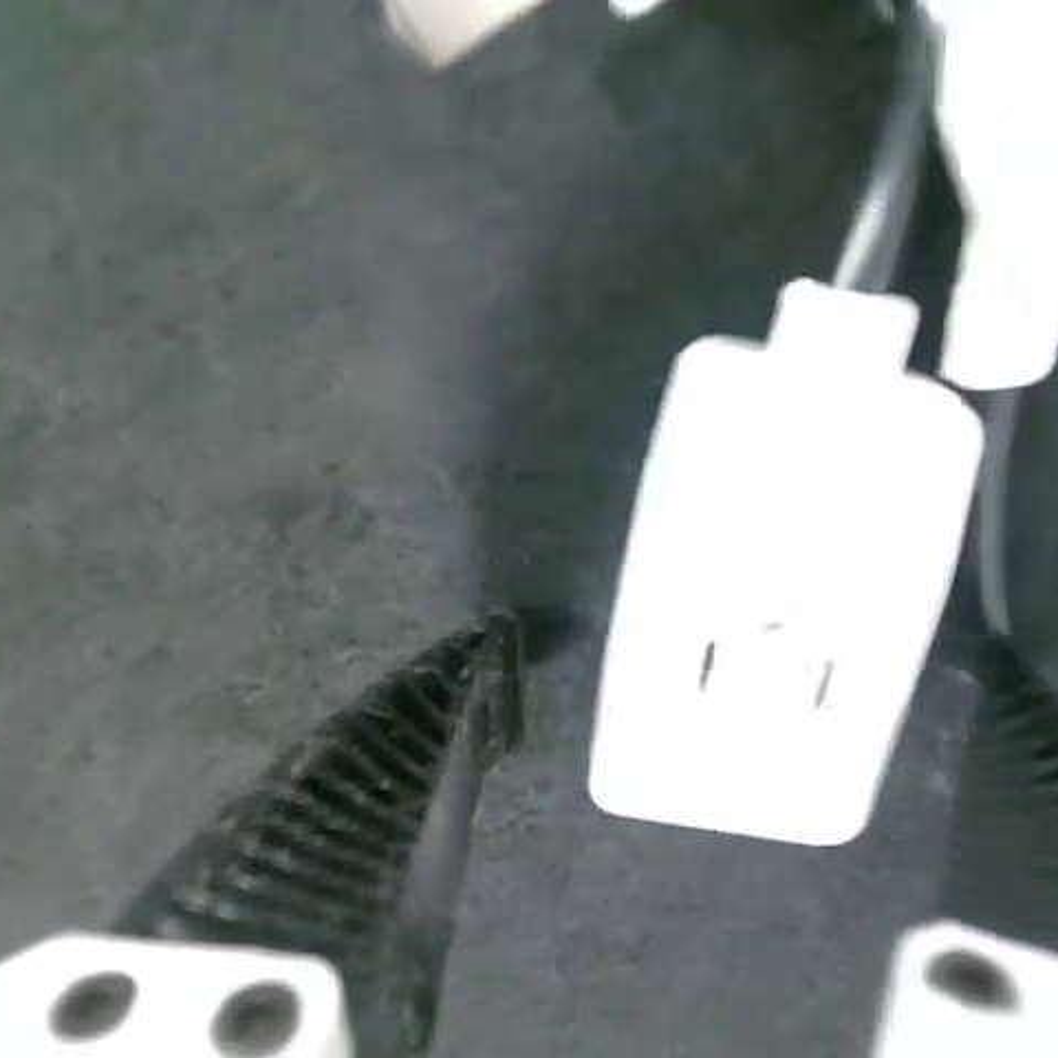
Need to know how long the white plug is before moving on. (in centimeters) 5.6
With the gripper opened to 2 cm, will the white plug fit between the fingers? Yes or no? no
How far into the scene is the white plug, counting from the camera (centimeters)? 9.4
